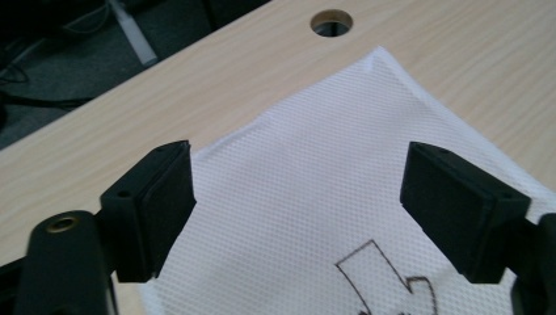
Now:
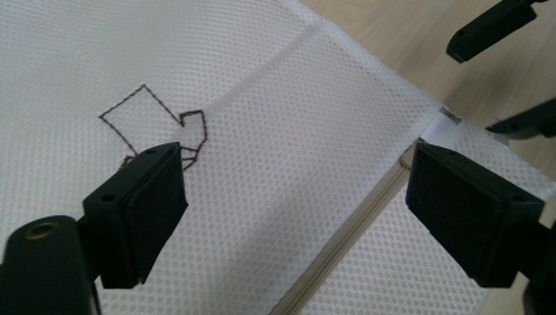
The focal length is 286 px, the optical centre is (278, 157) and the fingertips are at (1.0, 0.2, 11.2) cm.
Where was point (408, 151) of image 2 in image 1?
out of view
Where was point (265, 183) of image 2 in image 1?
out of view
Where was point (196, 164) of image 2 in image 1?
out of view
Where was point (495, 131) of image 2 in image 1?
out of view
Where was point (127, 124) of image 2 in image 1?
[360, 277]
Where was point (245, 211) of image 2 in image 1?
out of view
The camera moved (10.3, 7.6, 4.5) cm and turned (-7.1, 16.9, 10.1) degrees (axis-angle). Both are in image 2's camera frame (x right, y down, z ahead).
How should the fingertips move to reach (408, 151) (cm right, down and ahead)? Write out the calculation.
In image 1: out of view, so can't triangulate
Depth by eye ≈ 19.1 cm
Right of the camera = (x - centre x) × depth / focal length = (408 - 278) × 19.1 / 286 = 8.7 cm
Down from the camera = (y - centre y) × depth / focal length = (151 - 157) × 19.1 / 286 = -0.4 cm
From the fingertips = (right, down, depth) - fingertips = (8.7, -0.4, 19.1) - (1.0, 0.2, 11.2) = (7.7, -0.6, 7.9) cm
Between the fingers? no
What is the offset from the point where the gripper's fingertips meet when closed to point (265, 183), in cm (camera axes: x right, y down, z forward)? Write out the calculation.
In image 1: out of view, so can't triangulate
Depth by eye ≈ 17.4 cm
Right of the camera = (x - centre x) × depth / focal length = (265 - 278) × 17.4 / 286 = -0.8 cm
Down from the camera = (y - centre y) × depth / focal length = (183 - 157) × 17.4 / 286 = 1.6 cm
From the fingertips = (right, down, depth) - fingertips = (-0.8, 1.6, 17.4) - (1.0, 0.2, 11.2) = (-1.8, 1.4, 6.2) cm
Between the fingers? no
